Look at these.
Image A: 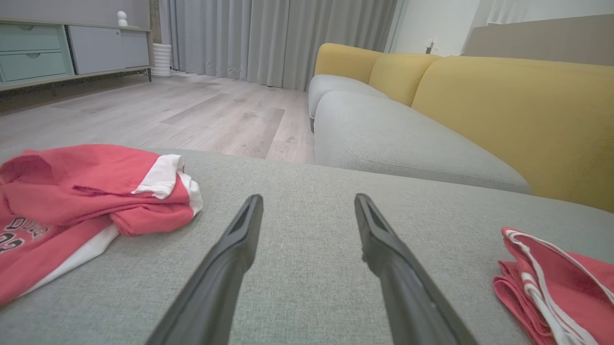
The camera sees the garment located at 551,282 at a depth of 18.7cm.
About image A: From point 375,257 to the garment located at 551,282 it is 21.9cm.
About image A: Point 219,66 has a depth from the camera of 331.0cm.
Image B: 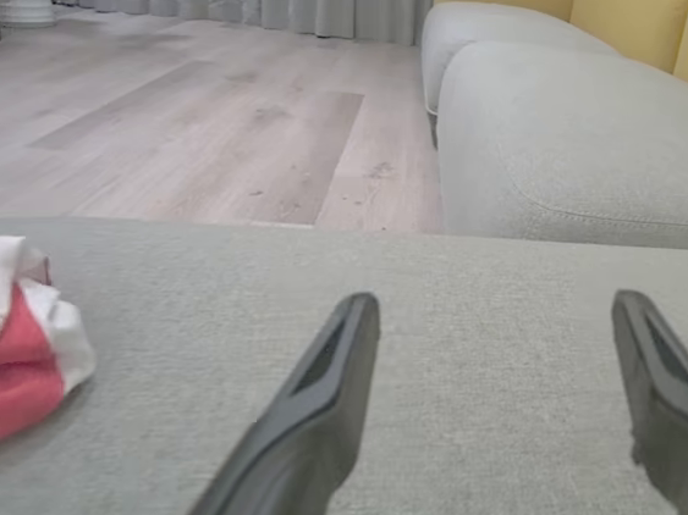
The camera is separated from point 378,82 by 251.1cm.
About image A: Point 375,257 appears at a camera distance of 8.2cm.
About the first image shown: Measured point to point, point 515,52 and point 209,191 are 164.0cm apart.
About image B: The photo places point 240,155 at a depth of 164.0cm.
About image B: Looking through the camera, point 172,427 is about 24.0cm away.
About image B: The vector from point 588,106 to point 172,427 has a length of 77.4cm.
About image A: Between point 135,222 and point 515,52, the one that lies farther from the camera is point 515,52.
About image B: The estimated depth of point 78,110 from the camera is 191.5cm.
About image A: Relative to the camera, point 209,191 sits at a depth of 28.1cm.
